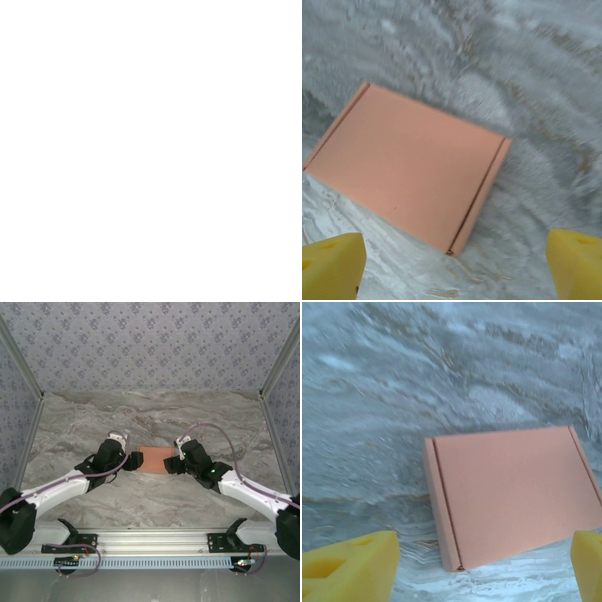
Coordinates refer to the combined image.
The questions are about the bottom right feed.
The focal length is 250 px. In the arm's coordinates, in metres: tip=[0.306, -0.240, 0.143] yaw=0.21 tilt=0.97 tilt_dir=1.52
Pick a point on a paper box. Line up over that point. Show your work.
Paper box: at (515, 492)
Spot straight below the gripper: (431, 563)
Error right in the image: about 0.057 m
Error up in the image: about 0.051 m
Image right, in the arm's axes = (cos(yaw), sin(yaw)) = (cos(0.21), sin(0.21)) = (0.978, 0.208)
Image up, in the arm's axes = (-sin(yaw), cos(yaw)) = (-0.208, 0.978)
Move = error right * image right + error up * image up = 0.057 * (0.978, 0.208) + 0.051 * (-0.208, 0.978) = (0.045, 0.062) m
New position = tip + move = (0.306, -0.240) + (0.045, 0.062) = (0.351, -0.178) m
Distance to move = sqrt(0.045^2 + 0.062^2) = 0.077 m
Lined up already (within 0.02 m)? 0.077 >= 0.02, so no
